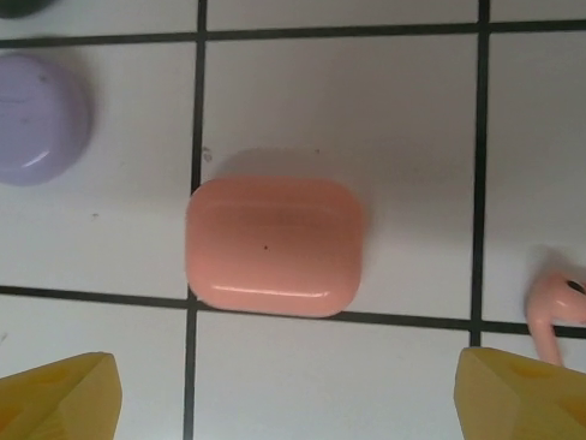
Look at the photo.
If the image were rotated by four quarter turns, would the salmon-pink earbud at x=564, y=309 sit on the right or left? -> right
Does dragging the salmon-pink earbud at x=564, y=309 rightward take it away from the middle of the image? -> yes
